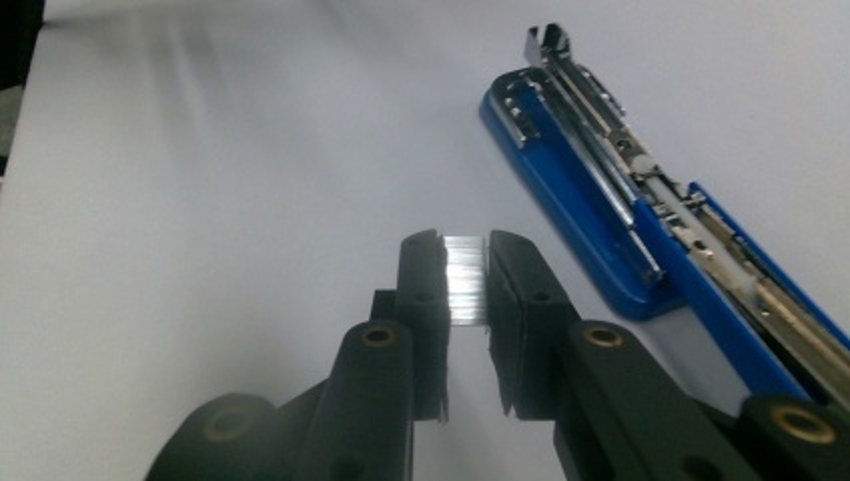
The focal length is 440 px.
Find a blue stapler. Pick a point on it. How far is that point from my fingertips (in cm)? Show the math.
Where the fingertips would meet: at (458, 265), depth ≈ 11.2 cm
Blue stapler: at (668, 255), depth ≈ 14.3 cm
Ahead = object depth − fingertip depth = 14.3 − 11.2 = 3.1 cm
Right of the fingertips ≈ 7.2 cm
Down from the fingertips ≈ -0.1 cm
Straight-line distance = √(ahead² + right² + down²) = √(3.1² + 7.2² + (-0.1)²) = 7.8 cm
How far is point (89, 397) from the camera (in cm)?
15.4
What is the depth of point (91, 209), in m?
0.204
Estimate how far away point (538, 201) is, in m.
0.191
